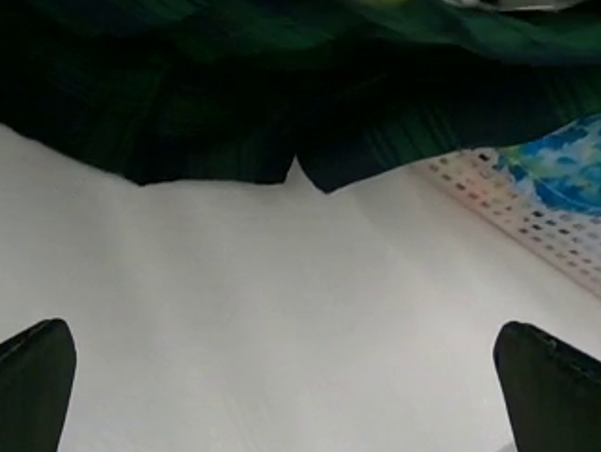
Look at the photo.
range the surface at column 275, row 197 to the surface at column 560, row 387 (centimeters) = 30.4
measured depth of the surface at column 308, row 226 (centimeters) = 41.8
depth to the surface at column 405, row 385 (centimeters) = 39.9
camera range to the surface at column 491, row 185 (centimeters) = 43.2
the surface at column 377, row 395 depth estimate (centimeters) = 38.8
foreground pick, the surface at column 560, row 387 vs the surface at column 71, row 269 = surface at column 560, row 387
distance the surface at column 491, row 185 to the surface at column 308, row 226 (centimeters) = 11.2
